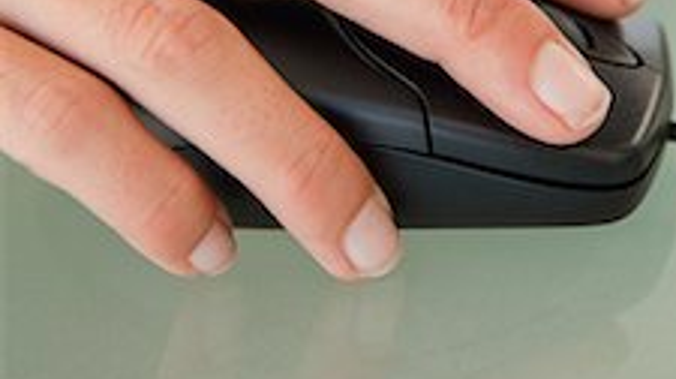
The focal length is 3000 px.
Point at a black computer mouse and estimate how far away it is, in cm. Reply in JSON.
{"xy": [446, 118], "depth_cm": 60.4}
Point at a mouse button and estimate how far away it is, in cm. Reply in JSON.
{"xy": [539, 157], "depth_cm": 60.4}
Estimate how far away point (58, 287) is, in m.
0.625
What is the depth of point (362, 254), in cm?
60.7
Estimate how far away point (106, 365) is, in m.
0.598
